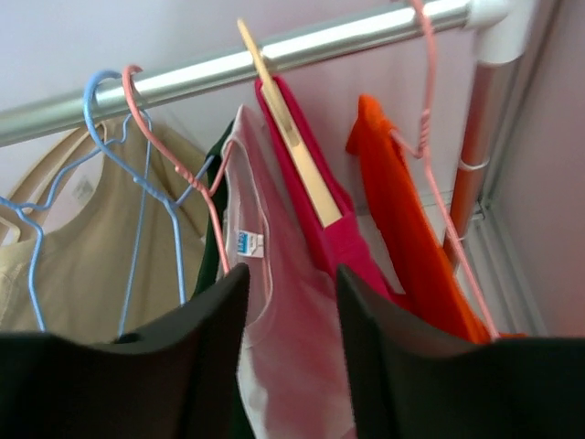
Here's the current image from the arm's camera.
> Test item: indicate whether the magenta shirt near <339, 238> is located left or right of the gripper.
right
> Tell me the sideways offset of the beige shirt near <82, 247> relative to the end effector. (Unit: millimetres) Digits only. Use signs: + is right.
-211
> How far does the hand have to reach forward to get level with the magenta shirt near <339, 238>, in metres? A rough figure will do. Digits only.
0.05
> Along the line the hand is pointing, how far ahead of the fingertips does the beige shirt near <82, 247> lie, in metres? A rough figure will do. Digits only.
0.12
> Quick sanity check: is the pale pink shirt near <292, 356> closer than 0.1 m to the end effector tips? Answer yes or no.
No
